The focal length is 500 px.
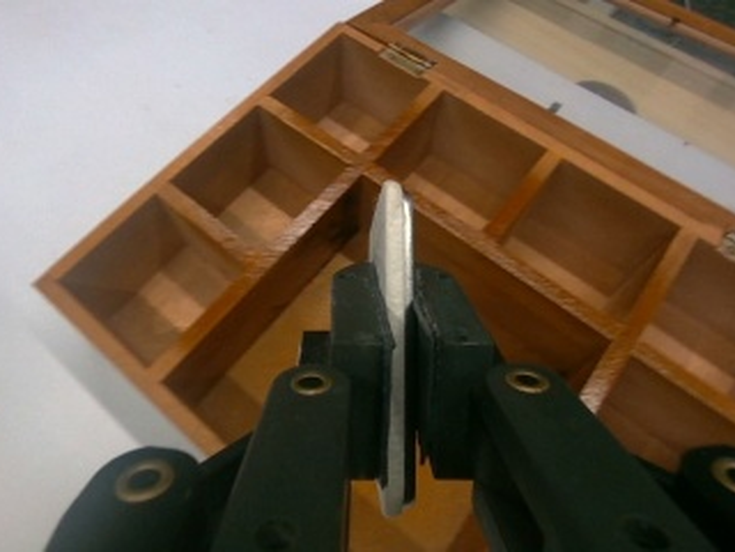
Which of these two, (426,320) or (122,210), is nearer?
(426,320)

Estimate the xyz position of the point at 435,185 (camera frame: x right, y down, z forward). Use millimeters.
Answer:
(37, -50, 275)

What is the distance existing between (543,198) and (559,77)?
0.388ft

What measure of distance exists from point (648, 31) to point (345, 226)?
0.831ft

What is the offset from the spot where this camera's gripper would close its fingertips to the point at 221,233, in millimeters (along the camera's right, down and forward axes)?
(-64, -24, 90)

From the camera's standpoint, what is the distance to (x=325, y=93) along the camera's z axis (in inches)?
10.84

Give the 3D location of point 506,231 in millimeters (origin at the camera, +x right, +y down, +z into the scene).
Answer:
(58, -19, 212)

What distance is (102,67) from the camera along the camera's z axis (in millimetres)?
307

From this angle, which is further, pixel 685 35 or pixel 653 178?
pixel 685 35

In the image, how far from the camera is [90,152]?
28.0 centimetres

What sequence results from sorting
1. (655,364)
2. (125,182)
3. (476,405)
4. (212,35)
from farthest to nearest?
(212,35) > (125,182) > (655,364) > (476,405)

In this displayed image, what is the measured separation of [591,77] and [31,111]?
1.134 feet

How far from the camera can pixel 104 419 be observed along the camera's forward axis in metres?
0.22

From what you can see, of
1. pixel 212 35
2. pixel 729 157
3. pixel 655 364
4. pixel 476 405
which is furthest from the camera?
pixel 212 35

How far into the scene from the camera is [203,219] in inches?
8.10

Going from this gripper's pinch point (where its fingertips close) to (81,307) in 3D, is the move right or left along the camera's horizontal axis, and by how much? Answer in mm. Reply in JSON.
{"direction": "left", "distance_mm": 114}

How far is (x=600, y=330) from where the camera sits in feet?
0.63

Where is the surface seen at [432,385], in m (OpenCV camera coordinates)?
(0.010, 0.017, 0.078)

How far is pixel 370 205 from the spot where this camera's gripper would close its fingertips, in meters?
0.13

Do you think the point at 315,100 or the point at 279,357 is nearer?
the point at 279,357

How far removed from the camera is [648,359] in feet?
0.62

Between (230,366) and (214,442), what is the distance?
6.1cm

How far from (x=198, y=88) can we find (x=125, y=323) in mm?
154

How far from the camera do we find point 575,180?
22.7 cm

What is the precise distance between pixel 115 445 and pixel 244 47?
0.811ft

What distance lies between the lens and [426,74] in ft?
0.80

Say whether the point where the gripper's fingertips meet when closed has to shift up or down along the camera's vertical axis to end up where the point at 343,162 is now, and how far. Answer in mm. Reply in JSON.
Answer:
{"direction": "up", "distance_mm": 57}
